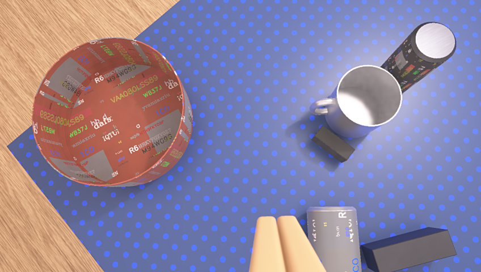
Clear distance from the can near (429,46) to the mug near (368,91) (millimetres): 14
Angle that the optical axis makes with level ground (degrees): 78
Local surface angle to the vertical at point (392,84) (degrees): 0
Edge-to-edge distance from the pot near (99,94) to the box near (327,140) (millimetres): 182
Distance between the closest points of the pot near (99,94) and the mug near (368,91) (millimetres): 173
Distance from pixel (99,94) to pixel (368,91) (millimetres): 425
